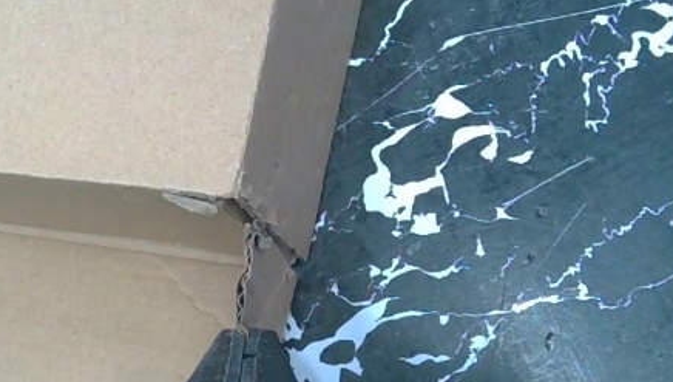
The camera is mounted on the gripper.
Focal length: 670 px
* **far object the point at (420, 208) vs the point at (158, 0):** the point at (420, 208)
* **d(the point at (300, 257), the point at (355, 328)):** 2.4 centimeters
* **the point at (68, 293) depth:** 18.8 centimeters
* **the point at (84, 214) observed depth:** 16.6 centimeters
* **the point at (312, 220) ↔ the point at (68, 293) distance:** 7.5 centimeters
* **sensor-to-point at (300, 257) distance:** 18.1 centimeters
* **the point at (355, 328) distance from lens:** 17.8 centimeters
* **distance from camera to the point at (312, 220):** 18.6 centimeters
